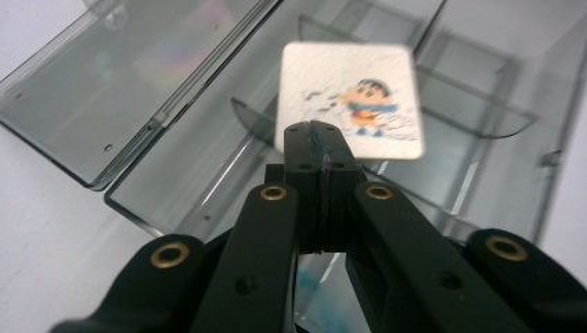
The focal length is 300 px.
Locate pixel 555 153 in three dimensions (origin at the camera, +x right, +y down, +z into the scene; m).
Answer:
(0.132, -0.007, 0.151)

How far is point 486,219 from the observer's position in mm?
138

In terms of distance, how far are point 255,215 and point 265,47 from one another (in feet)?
0.445

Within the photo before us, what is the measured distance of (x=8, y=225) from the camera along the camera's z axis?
0.137 m

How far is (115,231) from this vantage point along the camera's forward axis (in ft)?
0.446

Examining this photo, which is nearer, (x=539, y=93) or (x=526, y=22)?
(x=539, y=93)

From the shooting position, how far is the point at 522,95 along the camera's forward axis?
0.164 meters

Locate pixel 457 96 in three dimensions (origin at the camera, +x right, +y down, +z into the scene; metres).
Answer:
(0.090, -0.038, 0.164)

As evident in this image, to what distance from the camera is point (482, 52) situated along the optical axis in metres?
0.176

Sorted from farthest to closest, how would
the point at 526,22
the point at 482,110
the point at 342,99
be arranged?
the point at 526,22
the point at 482,110
the point at 342,99

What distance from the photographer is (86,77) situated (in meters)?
0.169

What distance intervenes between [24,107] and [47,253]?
84 millimetres

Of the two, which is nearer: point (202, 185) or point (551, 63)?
point (202, 185)

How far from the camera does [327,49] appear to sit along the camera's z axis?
13.7 cm

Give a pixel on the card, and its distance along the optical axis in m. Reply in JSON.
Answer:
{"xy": [360, 89], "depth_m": 0.127}

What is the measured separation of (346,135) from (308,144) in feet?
0.097

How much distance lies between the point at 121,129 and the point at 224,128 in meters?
0.054

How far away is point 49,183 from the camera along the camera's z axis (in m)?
0.145
